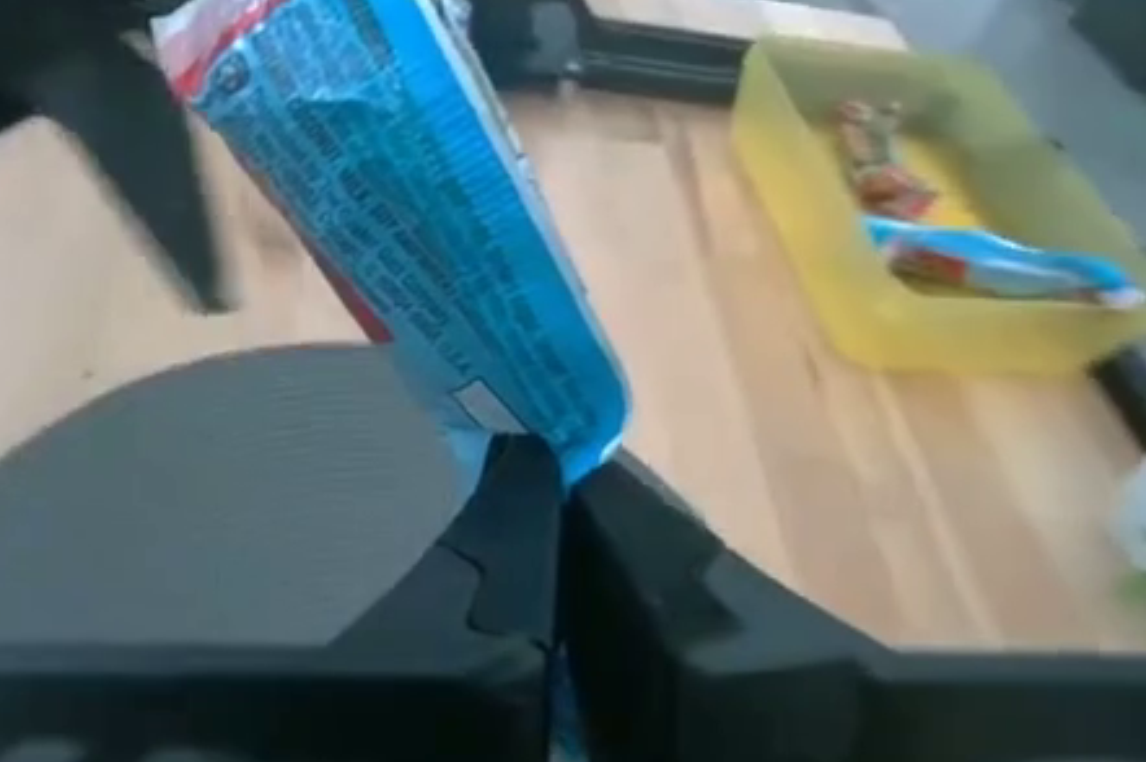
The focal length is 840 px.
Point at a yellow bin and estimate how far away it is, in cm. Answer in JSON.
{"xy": [1009, 182], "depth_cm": 57.2}
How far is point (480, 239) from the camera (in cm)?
9.6
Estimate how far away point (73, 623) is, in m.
0.311
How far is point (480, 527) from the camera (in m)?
0.078
